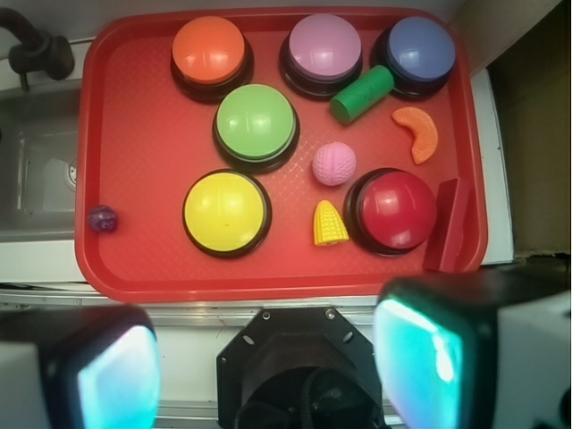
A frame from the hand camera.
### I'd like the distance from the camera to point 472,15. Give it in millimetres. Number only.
280

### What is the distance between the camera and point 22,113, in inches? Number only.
12.3

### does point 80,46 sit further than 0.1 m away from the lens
yes

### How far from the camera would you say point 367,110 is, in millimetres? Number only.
305

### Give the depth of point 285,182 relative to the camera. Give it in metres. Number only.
0.299

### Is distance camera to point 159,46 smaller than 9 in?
no

